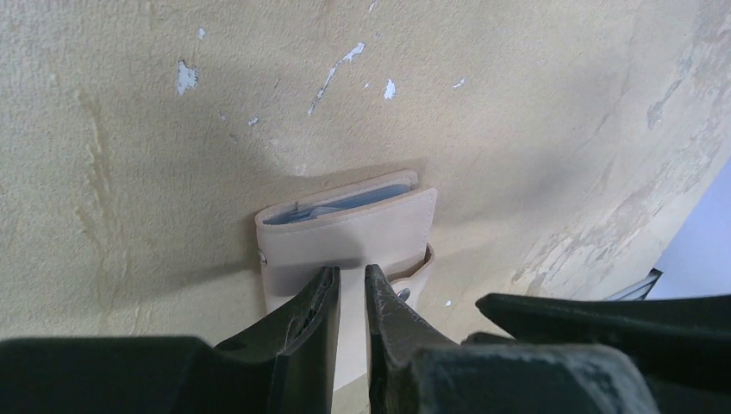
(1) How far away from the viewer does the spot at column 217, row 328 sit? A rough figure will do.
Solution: About 15 cm
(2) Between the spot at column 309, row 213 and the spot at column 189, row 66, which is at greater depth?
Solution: The spot at column 309, row 213
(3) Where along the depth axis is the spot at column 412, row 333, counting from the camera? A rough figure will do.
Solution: About 8 cm
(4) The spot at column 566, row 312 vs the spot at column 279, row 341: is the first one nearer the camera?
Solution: No
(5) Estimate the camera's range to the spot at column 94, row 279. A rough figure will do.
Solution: About 11 cm
